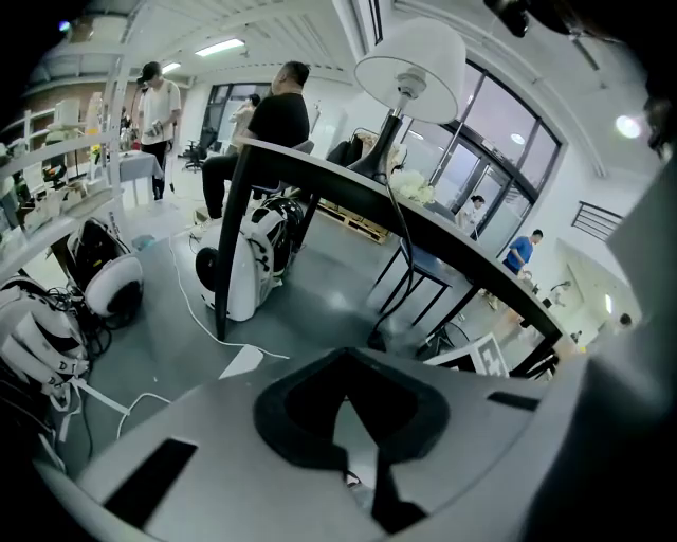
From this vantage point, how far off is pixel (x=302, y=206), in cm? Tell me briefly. The distance from the camera to pixel (x=302, y=206) is 212.9 cm.
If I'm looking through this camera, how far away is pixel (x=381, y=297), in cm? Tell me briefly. Looking through the camera, pixel (x=381, y=297) is about 123.2 cm away.
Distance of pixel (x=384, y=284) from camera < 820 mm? no
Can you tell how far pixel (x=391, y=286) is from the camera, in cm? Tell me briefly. From the lens, pixel (x=391, y=286) is about 142.9 cm away.
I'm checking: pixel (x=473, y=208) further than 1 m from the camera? yes
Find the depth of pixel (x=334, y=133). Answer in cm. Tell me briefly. Seen from the camera, pixel (x=334, y=133) lies at a depth of 232.7 cm.
